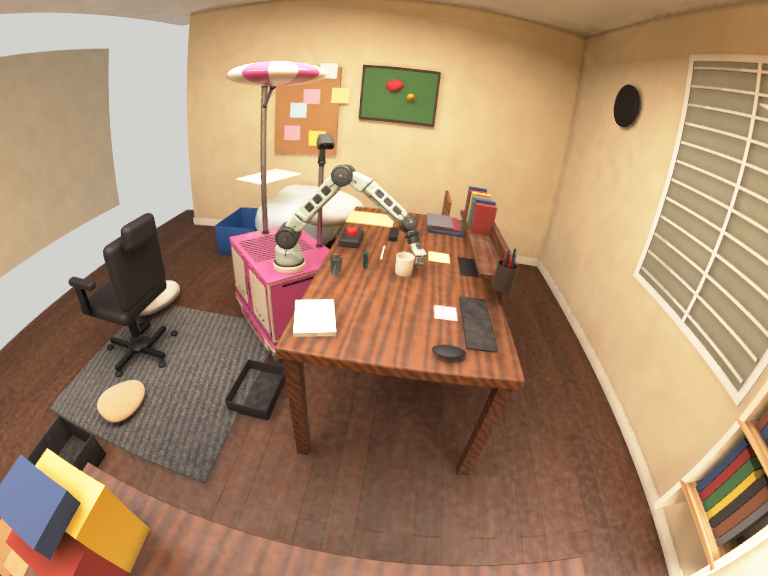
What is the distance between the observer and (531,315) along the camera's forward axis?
2916 mm

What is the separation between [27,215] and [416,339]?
5155 millimetres

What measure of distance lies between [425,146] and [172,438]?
3305mm

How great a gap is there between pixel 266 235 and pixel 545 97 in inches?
117.62

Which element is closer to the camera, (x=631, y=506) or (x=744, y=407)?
(x=744, y=407)

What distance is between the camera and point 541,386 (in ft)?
7.069

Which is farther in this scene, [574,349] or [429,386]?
[574,349]

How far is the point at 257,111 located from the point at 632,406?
4.300 meters

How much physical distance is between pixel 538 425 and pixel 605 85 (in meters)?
2.862

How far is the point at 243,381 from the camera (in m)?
1.952

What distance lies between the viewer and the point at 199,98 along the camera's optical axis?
3.218 meters

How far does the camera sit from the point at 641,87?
5.796 ft

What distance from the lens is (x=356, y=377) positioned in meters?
2.121

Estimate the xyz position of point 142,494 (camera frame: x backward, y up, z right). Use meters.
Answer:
(-0.604, -0.510, -0.596)

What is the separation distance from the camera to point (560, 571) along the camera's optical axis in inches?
21.29

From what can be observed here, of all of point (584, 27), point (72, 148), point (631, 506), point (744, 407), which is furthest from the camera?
point (72, 148)

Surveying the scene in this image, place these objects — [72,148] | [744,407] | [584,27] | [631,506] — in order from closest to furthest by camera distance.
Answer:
[744,407] < [631,506] < [584,27] < [72,148]

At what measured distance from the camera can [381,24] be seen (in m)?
2.733

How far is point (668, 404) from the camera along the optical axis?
1.419 meters

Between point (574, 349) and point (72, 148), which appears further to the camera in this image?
point (72, 148)

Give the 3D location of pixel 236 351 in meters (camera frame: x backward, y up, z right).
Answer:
(-2.167, -0.427, -0.992)

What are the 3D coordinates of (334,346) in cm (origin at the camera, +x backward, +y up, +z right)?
(-123.6, -21.2, -17.9)

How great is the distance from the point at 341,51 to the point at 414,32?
752 mm
